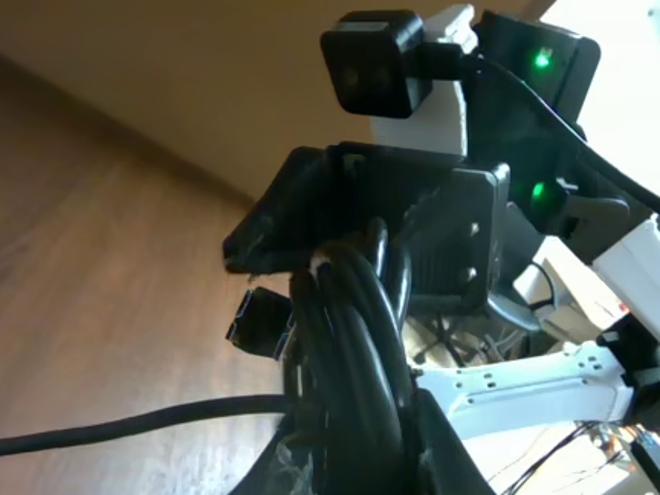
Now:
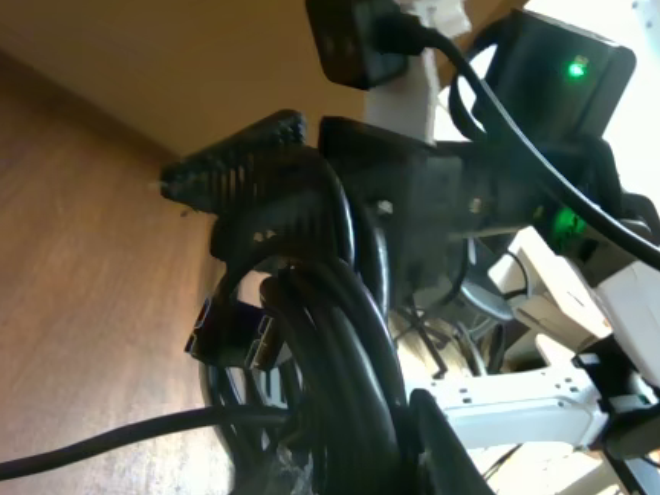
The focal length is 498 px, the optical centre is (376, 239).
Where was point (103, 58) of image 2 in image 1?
[145, 89]
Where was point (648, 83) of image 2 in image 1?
out of view
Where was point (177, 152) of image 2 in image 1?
[213, 172]
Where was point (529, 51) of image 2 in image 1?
moved
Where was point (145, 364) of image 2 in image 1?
[194, 364]
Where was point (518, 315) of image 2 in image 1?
[545, 326]
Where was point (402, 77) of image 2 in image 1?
[426, 98]
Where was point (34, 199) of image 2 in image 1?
[91, 217]
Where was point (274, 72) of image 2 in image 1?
[301, 95]
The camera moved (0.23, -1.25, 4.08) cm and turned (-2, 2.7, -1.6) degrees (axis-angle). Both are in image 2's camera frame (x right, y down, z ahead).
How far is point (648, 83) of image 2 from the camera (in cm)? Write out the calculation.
In image 1: out of view, so can't triangulate
Depth ≈ 262.3 cm
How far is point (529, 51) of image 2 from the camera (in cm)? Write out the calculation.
In image 1: it moved, so can't triangulate
Depth ≈ 25.0 cm
